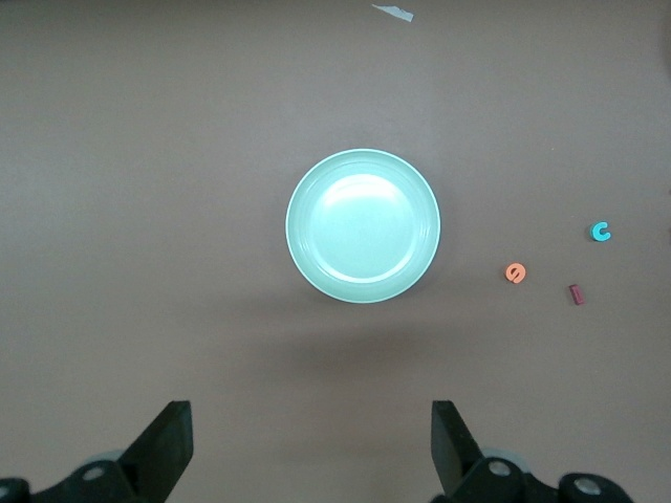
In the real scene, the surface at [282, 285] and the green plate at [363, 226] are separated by 13.6 centimetres, point to point.
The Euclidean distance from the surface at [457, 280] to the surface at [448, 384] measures 14.7 centimetres.
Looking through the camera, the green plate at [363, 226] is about 54.0 centimetres away.
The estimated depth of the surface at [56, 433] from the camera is 59.5 centimetres.
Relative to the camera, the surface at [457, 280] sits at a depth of 54.8 centimetres.
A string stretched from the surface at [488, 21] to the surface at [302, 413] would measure 57.8 centimetres.
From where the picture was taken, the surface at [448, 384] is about 56.4 centimetres away.
